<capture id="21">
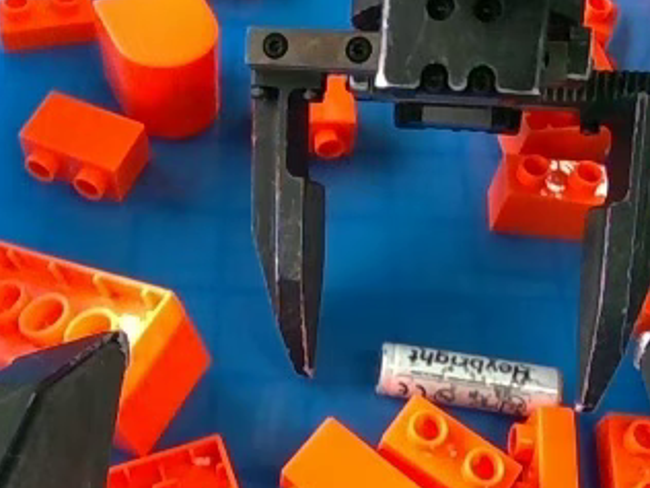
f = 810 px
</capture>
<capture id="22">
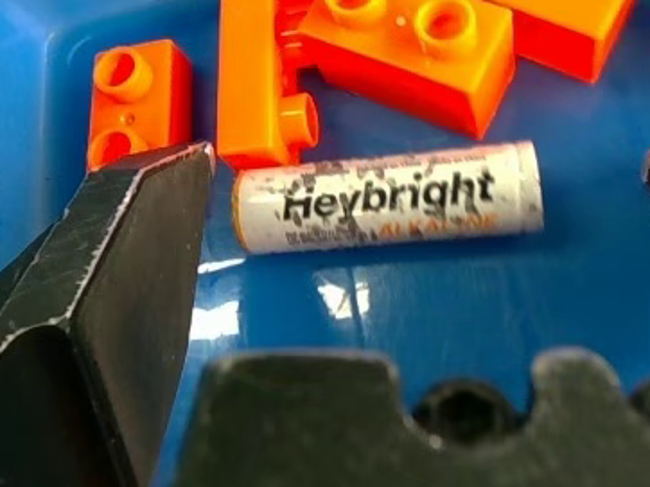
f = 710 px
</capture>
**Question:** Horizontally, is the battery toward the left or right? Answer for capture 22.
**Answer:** Right.

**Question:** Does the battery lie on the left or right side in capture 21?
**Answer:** Right.

